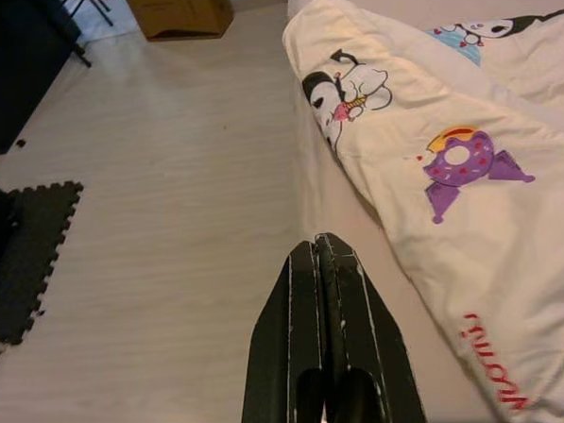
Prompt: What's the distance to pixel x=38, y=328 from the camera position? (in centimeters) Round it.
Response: Around 103 cm.

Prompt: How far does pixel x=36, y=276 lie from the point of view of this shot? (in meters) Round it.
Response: Around 1.12 m.

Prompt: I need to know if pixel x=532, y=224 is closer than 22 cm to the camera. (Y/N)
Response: N

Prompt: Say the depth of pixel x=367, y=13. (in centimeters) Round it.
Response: Estimated at 62 cm.

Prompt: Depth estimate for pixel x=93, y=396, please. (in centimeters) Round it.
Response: Depth: 90 cm.

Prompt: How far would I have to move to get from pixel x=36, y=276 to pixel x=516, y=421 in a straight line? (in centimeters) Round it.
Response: About 120 cm apart.

